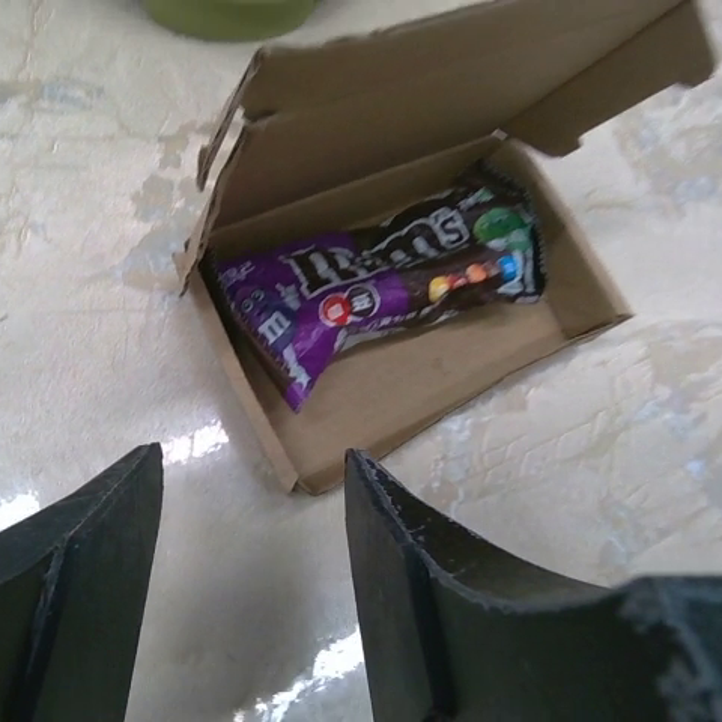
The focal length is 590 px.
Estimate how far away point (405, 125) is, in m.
0.146
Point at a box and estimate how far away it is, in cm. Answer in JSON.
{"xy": [363, 124], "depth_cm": 13.2}
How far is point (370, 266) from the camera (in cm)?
18.9
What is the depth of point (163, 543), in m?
0.180
